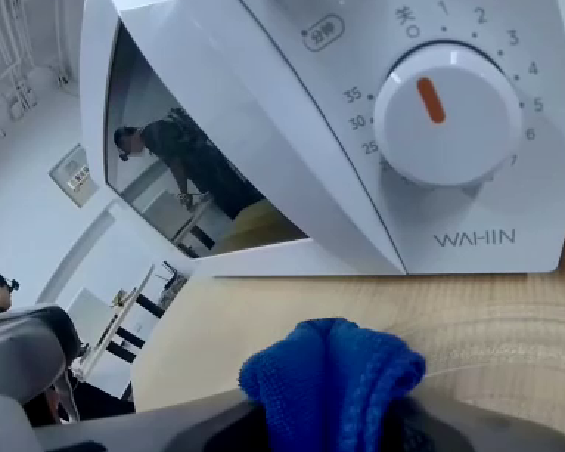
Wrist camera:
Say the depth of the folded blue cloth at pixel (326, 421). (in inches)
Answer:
Roughly 2.5 inches
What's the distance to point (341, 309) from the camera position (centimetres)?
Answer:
Roughly 14.9 centimetres
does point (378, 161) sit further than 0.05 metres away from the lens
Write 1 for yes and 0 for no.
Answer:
1
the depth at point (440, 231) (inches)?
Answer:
Roughly 3.3 inches
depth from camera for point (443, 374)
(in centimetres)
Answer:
Roughly 7.2 centimetres
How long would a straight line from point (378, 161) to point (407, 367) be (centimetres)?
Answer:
Roughly 8.2 centimetres
